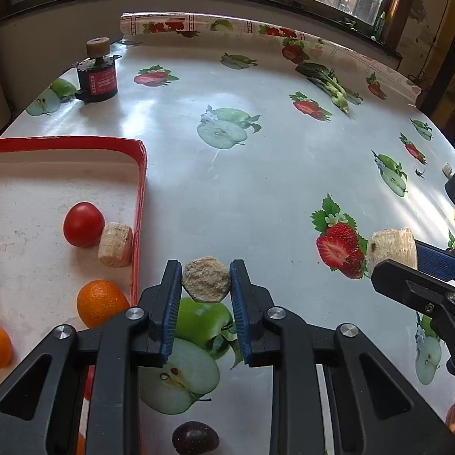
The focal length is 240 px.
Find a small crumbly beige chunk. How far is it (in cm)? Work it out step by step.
Location: (206, 280)
Edges: (206, 256), (206, 303)
Apparent span = 303 - 256 = 47 px
Actual span: about 2.4 cm
Distance from the camera = focal length * actual span / apparent span = 240 * 2.4 / 47 = 12.3 cm
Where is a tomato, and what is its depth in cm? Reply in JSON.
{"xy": [84, 224], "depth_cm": 16.2}
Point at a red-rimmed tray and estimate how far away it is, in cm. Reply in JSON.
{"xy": [142, 182], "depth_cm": 19.5}
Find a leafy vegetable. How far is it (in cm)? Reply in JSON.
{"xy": [329, 84], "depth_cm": 41.7}
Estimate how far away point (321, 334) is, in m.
0.070
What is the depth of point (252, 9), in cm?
94.0
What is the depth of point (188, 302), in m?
0.167
